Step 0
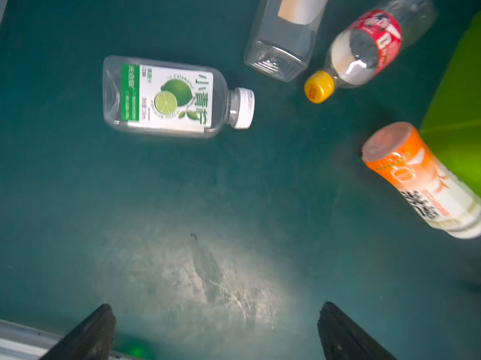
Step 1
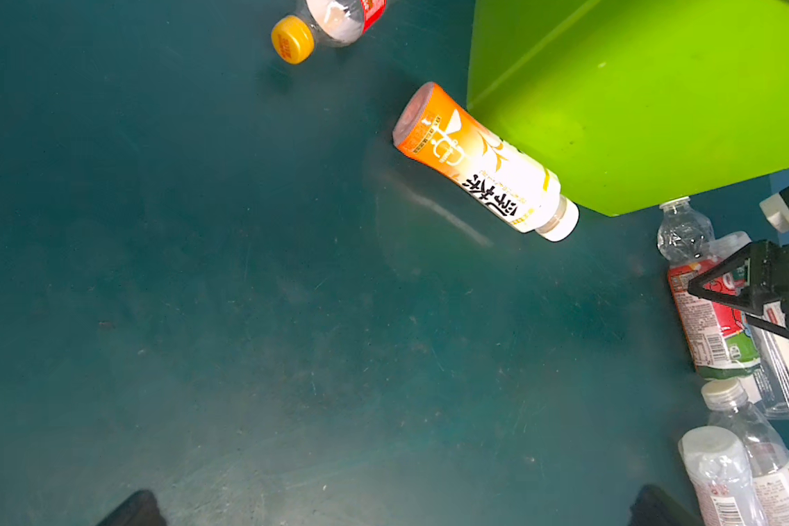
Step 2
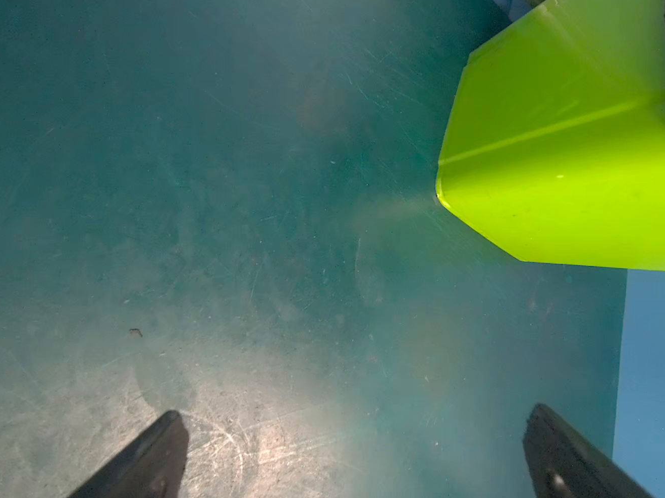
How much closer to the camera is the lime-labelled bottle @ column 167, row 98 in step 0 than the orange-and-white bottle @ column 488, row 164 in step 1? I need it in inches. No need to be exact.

7

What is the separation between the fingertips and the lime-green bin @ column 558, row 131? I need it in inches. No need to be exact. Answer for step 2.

12

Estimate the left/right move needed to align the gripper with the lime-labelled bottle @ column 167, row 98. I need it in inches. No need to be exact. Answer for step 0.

2 to the left

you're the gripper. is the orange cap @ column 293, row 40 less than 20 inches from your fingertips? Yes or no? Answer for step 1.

yes

